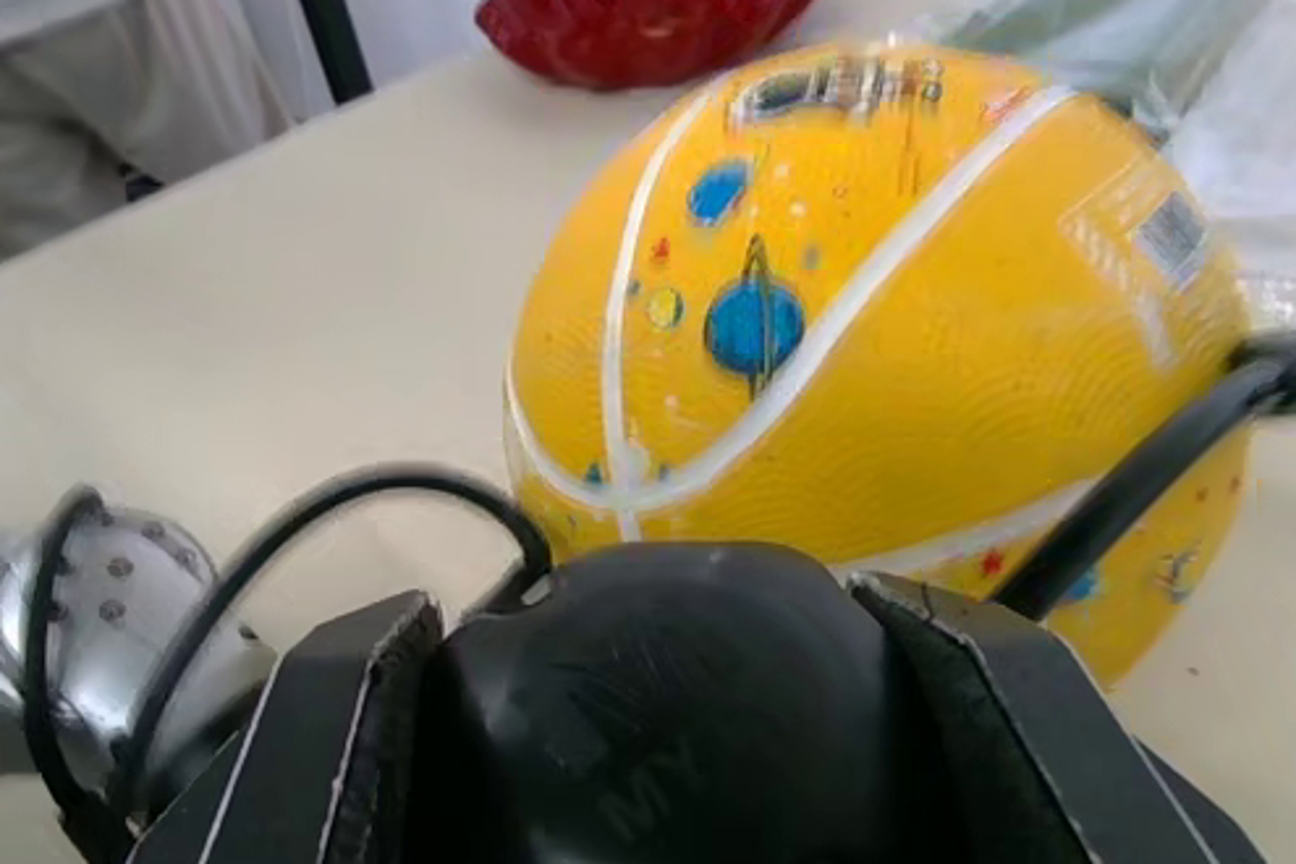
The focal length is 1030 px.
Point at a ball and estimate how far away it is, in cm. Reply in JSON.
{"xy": [886, 294], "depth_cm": 19.1}
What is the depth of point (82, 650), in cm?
23.4
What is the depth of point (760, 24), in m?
0.639
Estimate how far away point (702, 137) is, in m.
0.224
